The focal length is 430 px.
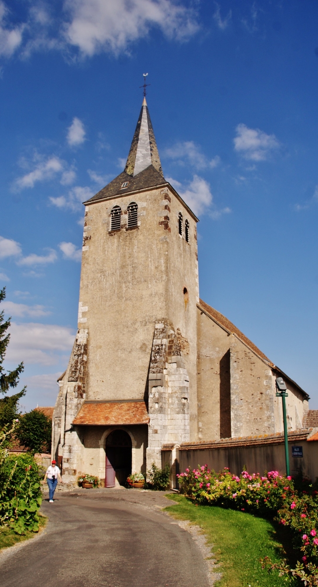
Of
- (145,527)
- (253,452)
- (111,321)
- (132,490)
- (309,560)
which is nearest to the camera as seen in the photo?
(309,560)

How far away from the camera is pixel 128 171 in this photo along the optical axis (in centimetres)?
2227

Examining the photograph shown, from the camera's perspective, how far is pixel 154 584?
19.3ft

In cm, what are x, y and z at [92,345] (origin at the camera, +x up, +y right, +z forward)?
(-227, -291, 1864)

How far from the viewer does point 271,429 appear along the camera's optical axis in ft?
54.0

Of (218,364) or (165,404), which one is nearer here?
(165,404)

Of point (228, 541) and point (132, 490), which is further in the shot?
point (132, 490)

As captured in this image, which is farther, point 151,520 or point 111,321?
point 111,321

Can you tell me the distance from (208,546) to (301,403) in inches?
818

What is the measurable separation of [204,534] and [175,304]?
10.8 m

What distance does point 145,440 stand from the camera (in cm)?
1627

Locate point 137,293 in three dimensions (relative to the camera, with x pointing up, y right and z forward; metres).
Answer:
(0.02, -0.95, 18.30)

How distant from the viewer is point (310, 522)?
6438mm

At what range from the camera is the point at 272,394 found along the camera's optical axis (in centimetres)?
1689

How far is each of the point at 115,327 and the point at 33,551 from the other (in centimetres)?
1132

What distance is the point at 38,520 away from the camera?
891 centimetres

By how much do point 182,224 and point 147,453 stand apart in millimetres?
10821

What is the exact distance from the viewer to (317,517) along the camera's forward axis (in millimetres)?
6574

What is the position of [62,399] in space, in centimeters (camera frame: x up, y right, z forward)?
(-517, -469, 2077)

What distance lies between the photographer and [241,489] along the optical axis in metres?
10.2

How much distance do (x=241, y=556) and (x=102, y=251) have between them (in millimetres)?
15095

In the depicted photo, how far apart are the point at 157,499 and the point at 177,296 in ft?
28.1

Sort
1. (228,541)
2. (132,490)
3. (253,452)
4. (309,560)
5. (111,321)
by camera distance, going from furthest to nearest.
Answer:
(111,321), (132,490), (253,452), (228,541), (309,560)
